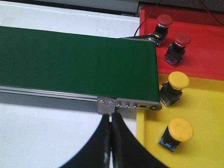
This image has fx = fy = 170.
In this picture, how far from the camera is the yellow tray near (206, 108)? (in centimeters) Return JSON. Answer: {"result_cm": 36.9}
is the red tray near (206, 56) more distant from the lens than the surface at (120, 138)
Return JSON. Answer: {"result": true}
Can you tell me whether the surface at (17, 17) or the surface at (64, 142) is closer to the camera? Return JSON. Answer: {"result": "surface at (64, 142)"}
Identify the one closer to the camera: the surface at (42, 13) or the surface at (145, 65). Return JSON. Answer: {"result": "surface at (145, 65)"}
